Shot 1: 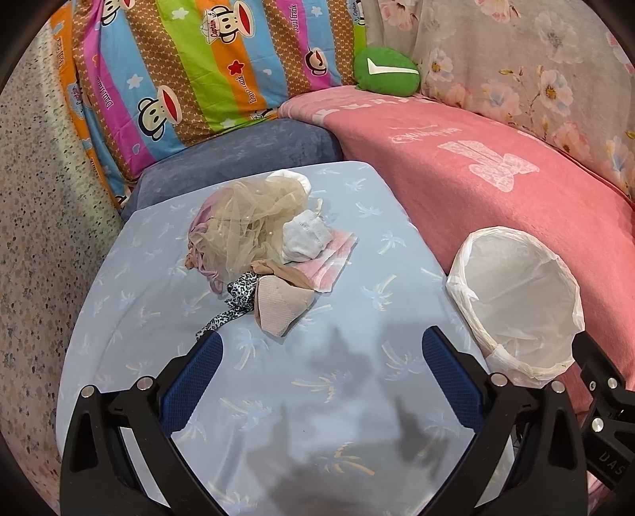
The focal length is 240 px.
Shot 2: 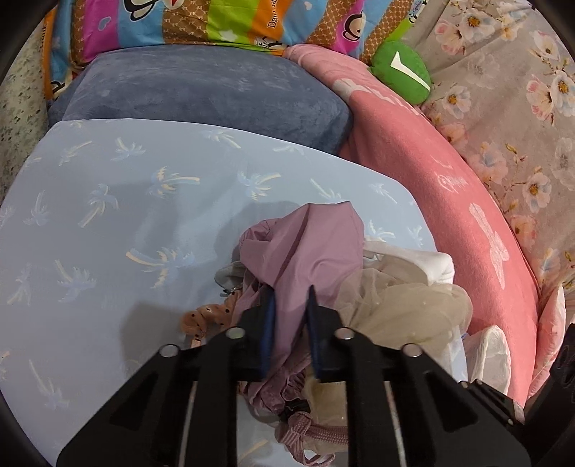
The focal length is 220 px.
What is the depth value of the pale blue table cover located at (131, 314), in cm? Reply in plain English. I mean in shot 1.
Its depth is about 29.5cm.
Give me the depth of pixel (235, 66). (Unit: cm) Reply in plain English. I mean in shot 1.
Estimated at 70.3cm.
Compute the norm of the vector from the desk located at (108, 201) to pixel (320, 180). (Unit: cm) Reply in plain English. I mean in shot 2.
Estimated: 24.5cm.
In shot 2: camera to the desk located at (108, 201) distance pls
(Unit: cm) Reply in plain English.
Its depth is about 15.3cm.
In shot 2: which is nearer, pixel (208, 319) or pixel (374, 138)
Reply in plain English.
Pixel (208, 319), it seems.
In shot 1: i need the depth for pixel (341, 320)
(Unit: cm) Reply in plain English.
26.9cm from the camera.
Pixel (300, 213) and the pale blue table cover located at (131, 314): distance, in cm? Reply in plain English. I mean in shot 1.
Just about 31.5cm.
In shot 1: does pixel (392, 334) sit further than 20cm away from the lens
Yep.
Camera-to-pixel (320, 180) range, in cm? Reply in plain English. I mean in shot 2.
27.4cm.
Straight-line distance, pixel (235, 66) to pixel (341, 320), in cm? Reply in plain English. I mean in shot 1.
Somewhere around 101.6cm.
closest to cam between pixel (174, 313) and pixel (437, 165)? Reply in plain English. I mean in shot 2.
Pretty sure it's pixel (174, 313).
